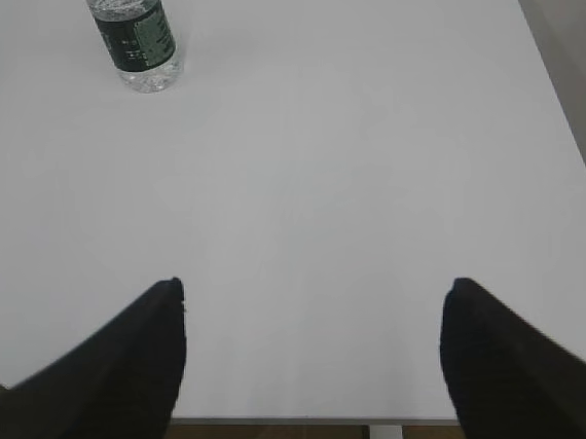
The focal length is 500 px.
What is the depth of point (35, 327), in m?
0.350
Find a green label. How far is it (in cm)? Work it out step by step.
Pixel: (140, 44)
Endpoints: (108, 49), (169, 28)
Apparent size = sqrt((169 - 108)^2 + (49 - 28)^2) = 65 px
Physical size: about 5.6 cm
Distance = focal length * physical size / apparent size = 500 * 5.6 / 65 = 43.1 cm
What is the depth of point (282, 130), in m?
0.455
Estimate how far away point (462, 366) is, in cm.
10.4
